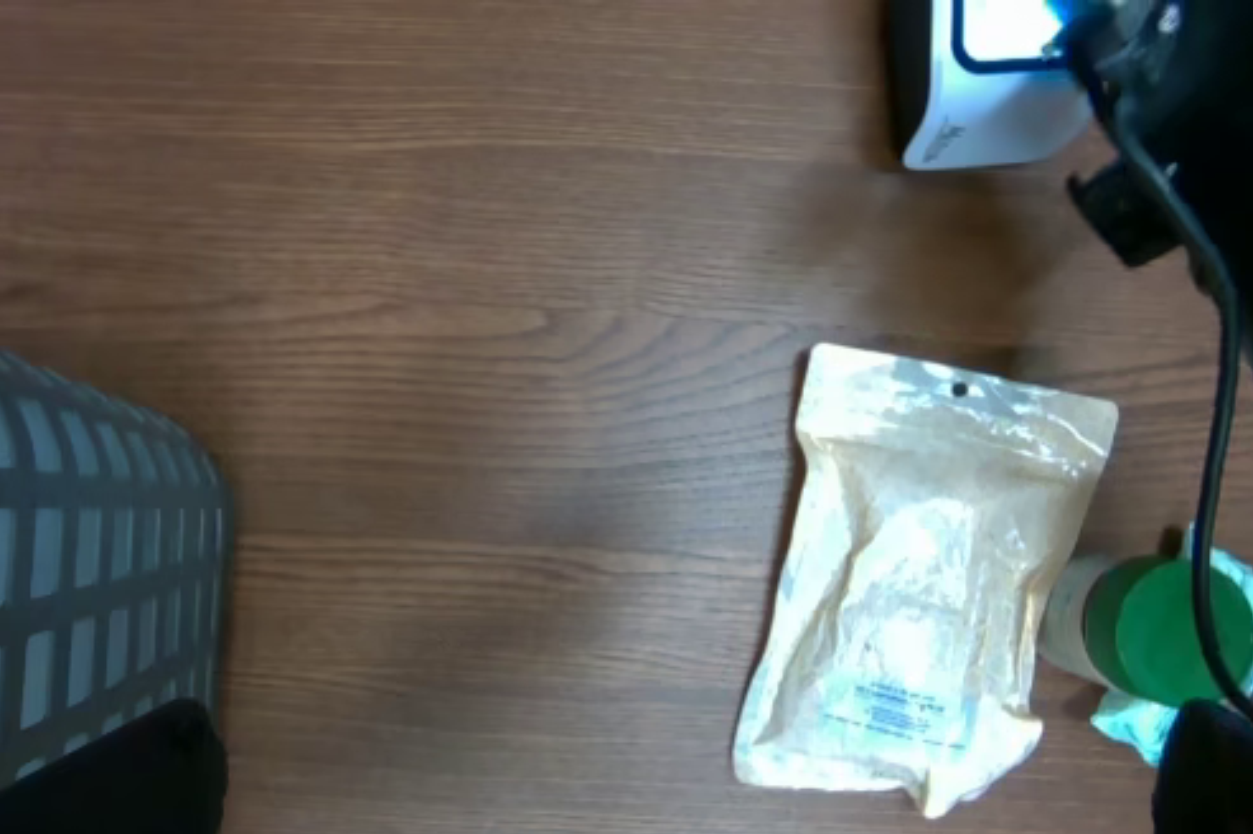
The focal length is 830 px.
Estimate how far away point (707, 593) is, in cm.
43.1
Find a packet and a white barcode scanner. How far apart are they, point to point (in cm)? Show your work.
Packet: at (954, 456), depth ≈ 41.9 cm
White barcode scanner: at (987, 100), depth ≈ 39.1 cm
Offset across the image ≈ 17.0 cm
Depth offset = 41.9 − 39.1 = 2.8 cm
Straight-line distance = √(offset across the image² + depth offset²) = √(17.0² + 2.8²) = 17.2 cm
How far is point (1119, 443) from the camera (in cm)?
45.0
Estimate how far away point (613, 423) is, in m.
0.432
